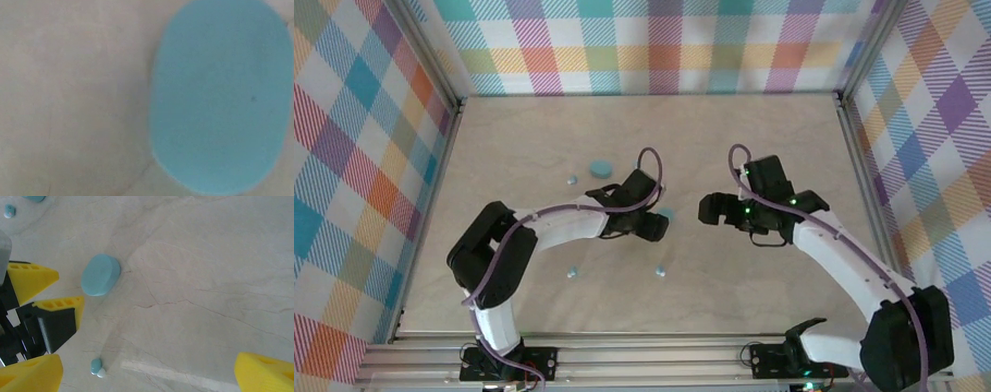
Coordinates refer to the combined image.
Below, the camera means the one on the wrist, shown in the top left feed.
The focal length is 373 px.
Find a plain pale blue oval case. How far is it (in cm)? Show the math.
Pixel: (223, 94)
Opposite edges: (151, 88), (291, 97)
Span in pixels = sqrt((291 - 151)^2 + (97 - 88)^2) = 140 px
True span ≈ 4.0 cm
Distance from the camera = focal length * true span / span in pixels = 373 * 4.0 / 140 = 10.7 cm
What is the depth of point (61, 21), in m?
0.127
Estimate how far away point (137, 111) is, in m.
0.127
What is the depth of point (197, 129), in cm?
10.3
